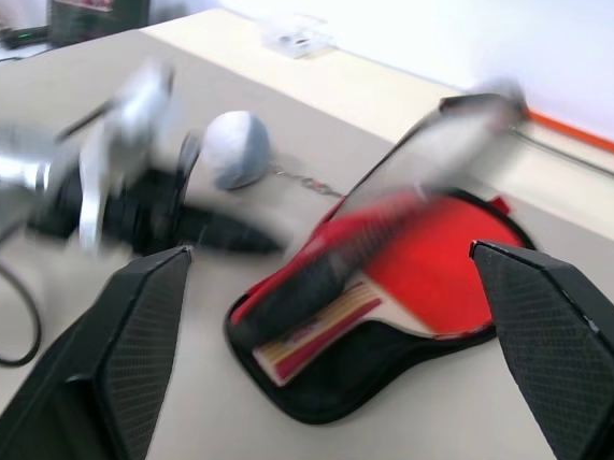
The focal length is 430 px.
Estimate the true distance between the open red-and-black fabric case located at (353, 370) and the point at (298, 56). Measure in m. 0.553
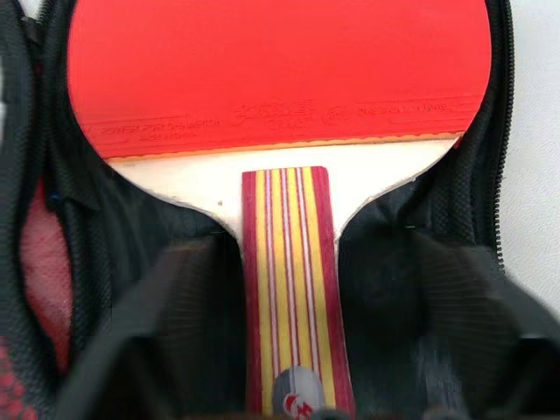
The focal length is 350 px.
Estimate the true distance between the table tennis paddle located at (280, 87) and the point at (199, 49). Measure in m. 0.032
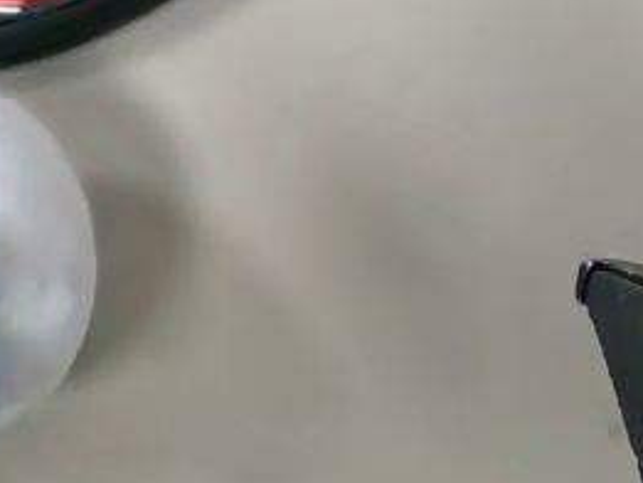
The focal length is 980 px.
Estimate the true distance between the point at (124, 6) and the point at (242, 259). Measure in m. 0.085
